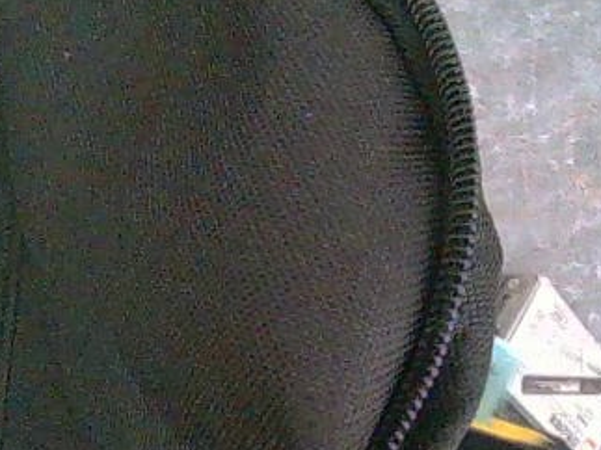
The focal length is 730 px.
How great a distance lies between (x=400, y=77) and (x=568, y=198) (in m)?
0.523

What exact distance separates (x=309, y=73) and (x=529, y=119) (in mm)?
482

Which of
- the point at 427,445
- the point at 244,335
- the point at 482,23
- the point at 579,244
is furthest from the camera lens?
the point at 579,244

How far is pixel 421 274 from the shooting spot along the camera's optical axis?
9.4 cm

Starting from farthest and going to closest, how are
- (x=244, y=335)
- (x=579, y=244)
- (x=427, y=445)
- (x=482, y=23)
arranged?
(x=579, y=244) > (x=482, y=23) > (x=244, y=335) > (x=427, y=445)

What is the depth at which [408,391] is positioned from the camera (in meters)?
0.089

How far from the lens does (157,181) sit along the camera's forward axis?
138 mm

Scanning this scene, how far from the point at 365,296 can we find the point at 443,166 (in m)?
0.021

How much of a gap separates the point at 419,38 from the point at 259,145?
2.9 centimetres

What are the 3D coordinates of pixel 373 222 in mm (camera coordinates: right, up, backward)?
(10, 0, -99)

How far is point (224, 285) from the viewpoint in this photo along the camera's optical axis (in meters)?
0.117

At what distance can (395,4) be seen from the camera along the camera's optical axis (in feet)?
0.355

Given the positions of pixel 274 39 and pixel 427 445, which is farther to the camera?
pixel 274 39

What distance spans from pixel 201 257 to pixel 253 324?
0.75 inches

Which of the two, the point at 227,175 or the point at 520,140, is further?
the point at 520,140

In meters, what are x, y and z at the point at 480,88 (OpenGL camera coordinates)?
(0.129, 0.097, -0.530)

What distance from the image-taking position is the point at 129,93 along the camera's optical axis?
0.496 ft

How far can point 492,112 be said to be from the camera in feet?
1.761

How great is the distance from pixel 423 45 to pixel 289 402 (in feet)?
0.173

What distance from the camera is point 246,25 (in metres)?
0.126

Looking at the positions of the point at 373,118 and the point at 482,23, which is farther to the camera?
the point at 482,23

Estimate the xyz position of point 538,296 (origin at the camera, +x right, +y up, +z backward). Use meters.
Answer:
(0.171, -0.051, -0.517)

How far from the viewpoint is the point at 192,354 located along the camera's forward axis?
4.78 inches
